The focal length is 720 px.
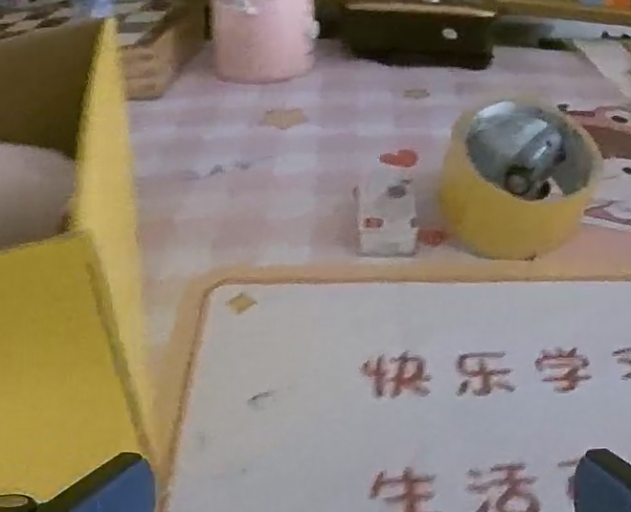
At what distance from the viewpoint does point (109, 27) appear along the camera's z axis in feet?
1.14

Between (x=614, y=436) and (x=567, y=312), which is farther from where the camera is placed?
(x=567, y=312)

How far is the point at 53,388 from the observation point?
0.21 metres

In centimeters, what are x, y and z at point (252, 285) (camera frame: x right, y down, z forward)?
(-3.2, 1.5, 36.0)

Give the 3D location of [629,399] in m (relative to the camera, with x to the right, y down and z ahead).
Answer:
(0.137, 0.062, 0.287)

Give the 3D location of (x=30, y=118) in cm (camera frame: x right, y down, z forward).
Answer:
(-15.7, -7.6, 36.7)

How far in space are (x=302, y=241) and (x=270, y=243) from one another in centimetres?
1.7

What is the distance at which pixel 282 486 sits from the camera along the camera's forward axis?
10.22 inches

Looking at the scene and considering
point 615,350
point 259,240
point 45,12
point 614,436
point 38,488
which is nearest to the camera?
point 38,488

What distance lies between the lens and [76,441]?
22.9 cm

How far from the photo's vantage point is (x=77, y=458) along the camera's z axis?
23.5 cm

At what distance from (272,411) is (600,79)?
1.495ft

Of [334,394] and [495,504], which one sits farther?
[334,394]

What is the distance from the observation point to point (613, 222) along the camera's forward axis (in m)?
0.40

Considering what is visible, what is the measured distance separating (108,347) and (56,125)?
8.16 inches

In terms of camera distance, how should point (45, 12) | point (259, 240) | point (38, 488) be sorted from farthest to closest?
point (45, 12) > point (259, 240) > point (38, 488)

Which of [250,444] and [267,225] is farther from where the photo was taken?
[267,225]

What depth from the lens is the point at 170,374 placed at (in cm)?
31.0

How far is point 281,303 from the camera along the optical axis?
347mm

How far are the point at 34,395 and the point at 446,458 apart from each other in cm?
15.5

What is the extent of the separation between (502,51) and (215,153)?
31.5 centimetres

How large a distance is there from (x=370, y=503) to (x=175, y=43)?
455mm

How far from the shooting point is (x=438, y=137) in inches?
19.37
